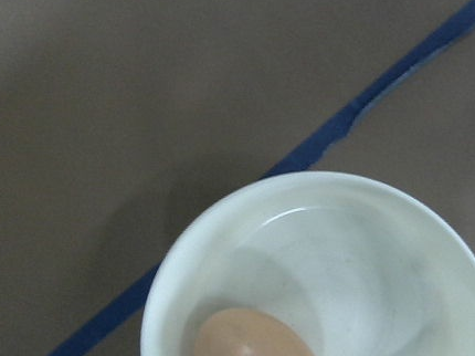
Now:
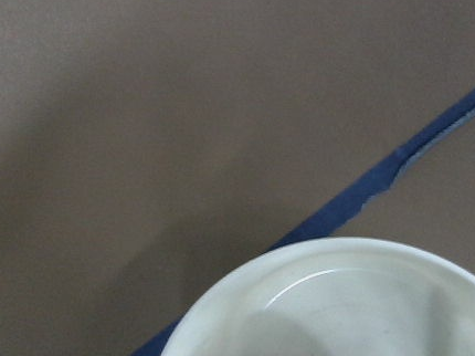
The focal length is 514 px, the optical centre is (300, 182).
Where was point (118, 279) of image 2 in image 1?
[105, 228]
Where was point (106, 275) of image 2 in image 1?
[93, 225]
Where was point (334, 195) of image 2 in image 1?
[297, 144]
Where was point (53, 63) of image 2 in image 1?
[33, 31]
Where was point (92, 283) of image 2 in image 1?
[80, 233]
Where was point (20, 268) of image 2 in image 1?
[12, 222]
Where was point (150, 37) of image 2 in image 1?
[124, 4]
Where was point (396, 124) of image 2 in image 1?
[349, 79]
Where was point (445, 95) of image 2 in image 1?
[392, 52]
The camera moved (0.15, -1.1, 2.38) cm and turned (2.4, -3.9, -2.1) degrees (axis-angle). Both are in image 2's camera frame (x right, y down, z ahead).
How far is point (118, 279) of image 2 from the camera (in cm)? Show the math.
Same point in image 1: (105, 228)
Lens distortion: small
With the camera's turn undone = (105, 228) rotated by (-2.4, 3.9, 2.1) degrees = (141, 242)
Shift in y = 242 - 279 = -37 px
Pixels from centre = 242 - 182 = 60 px
Depth = (focal length · move down - pixels from centre · move ahead) / shift = (514 · (-1.1) - 60 · 2.38) / (-37) = (-565.4 - 142.8) / (-37) = -708.2 / (-37) = 19.1 cm
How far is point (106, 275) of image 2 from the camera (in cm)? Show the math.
Same point in image 1: (93, 225)
Lens distortion: small
With the camera's turn undone = (93, 225) rotated by (-2.4, 3.9, 2.1) degrees = (130, 239)
Shift in y = 239 - 275 = -36 px
Pixels from centre = 239 - 182 = 57 px
Depth = (focal length · move down - pixels from centre · move ahead) / shift = (514 · (-1.1) - 57 · 2.38) / (-36) = (-565.4 - 135.66) / (-36) = -701.06 / (-36) = 19.5 cm
